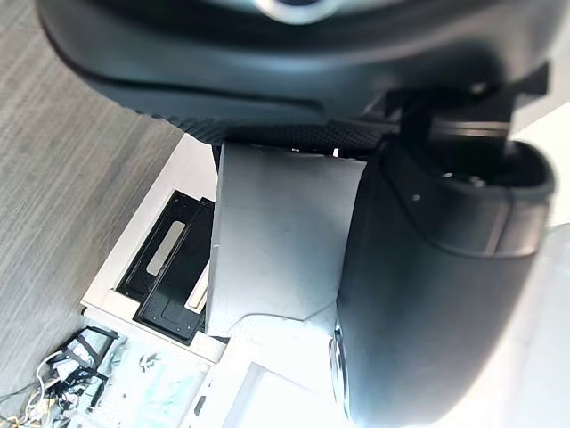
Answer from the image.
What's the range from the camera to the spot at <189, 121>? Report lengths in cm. 6.8 cm
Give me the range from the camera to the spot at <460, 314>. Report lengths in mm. 48 mm
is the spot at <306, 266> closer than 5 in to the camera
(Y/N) Y
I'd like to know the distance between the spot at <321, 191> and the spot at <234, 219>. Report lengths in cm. 2.8 cm
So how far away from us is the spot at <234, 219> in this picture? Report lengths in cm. 8.1 cm
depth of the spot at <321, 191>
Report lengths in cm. 8.3 cm
